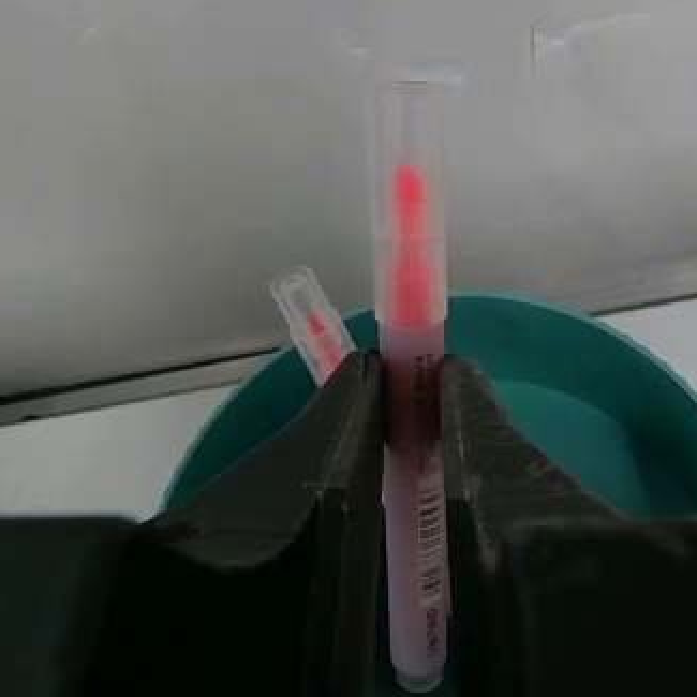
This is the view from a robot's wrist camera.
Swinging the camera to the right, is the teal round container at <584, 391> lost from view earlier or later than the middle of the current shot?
later
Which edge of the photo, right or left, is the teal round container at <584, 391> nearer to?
right
